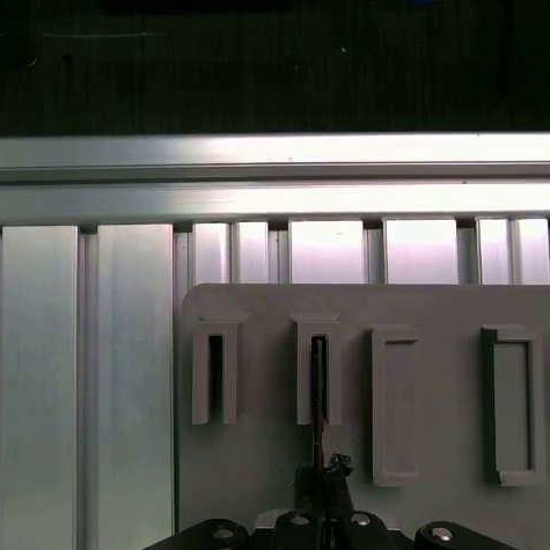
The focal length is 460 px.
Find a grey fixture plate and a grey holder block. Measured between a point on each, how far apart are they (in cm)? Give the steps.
Grey fixture plate: at (482, 434), depth ≈ 18.2 cm
Grey holder block: at (512, 347), depth ≈ 17.5 cm
Difference across the image ≈ 3.7 cm
Depth difference = 18.2 − 17.5 = 0.7 cm
Straight-line distance = √(difference across the image² + depth difference²) = √(3.7² + 0.7²) = 3.8 cm
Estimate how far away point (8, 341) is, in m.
0.185
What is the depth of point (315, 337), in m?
0.163
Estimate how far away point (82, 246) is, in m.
0.190
